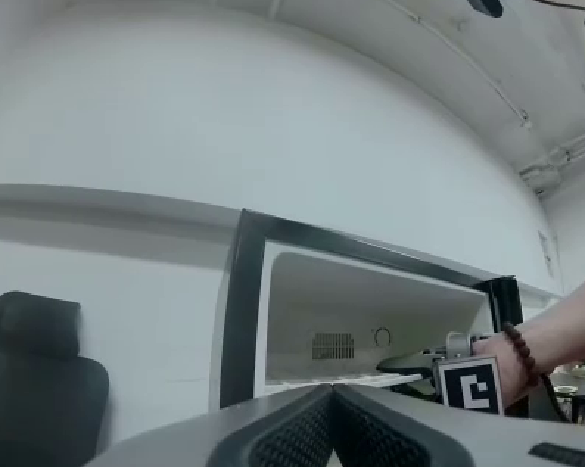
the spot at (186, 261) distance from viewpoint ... 72 centimetres.
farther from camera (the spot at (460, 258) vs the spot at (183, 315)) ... The spot at (460, 258).
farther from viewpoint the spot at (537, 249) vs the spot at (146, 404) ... The spot at (537, 249).
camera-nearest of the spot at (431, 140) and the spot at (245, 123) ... The spot at (245, 123).
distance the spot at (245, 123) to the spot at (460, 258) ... 120 centimetres.
